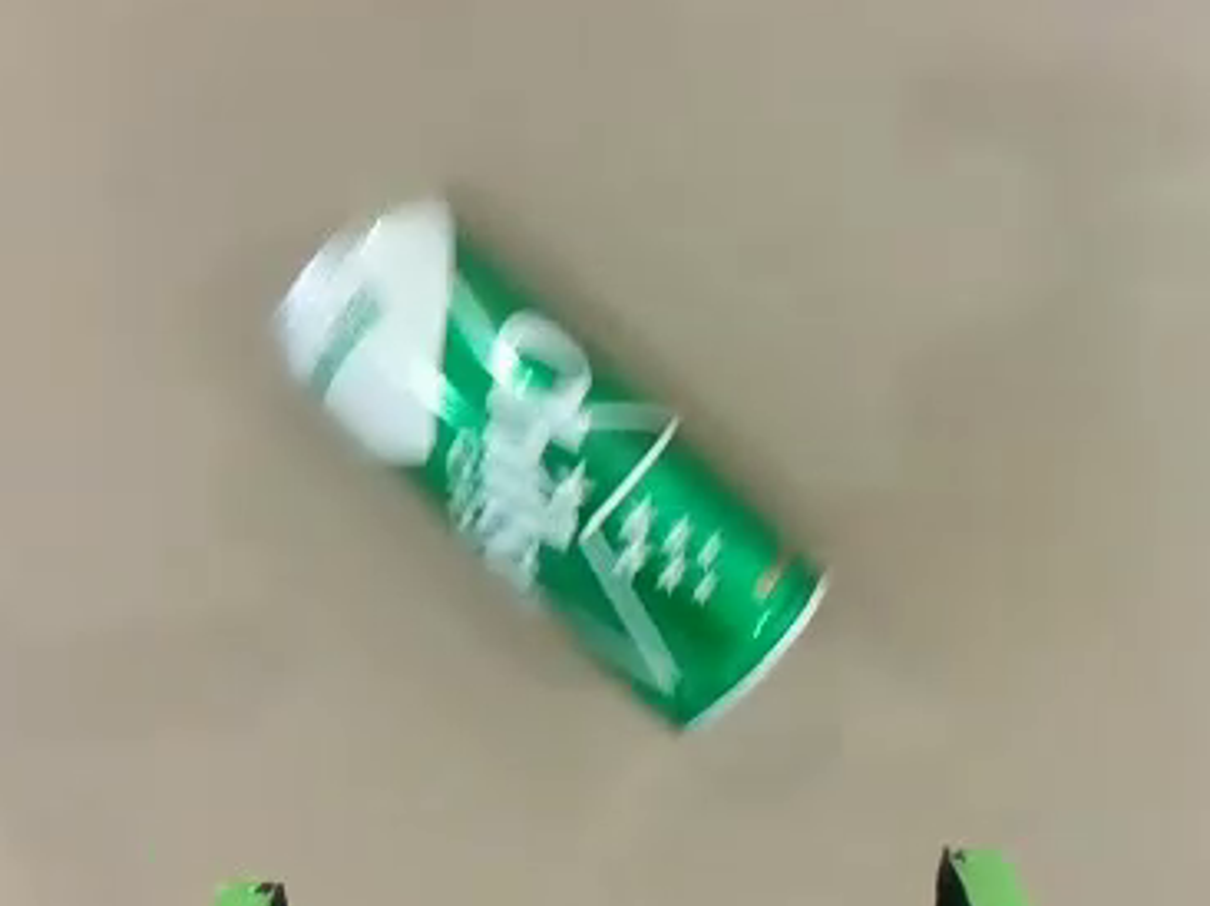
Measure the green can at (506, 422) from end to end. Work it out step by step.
Real size ≈ 12.5 cm
Edge pixels: (318, 253), (773, 662)
Size in pixels = √((773 - 318)² + (662 - 253)²) = 612 px
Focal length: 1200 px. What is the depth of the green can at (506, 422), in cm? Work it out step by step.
Distance = focal length · real size / size in pixels = 1200 · 12.5 / 612 = 24.5 cm
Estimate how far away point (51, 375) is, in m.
0.300
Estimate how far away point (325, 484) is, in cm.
29.3
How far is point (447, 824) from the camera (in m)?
0.311
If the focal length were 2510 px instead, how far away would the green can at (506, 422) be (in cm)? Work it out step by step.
Distance = focal length · real size / size in pixels = 2510 · 12.5 / 612 = 51.3 cm
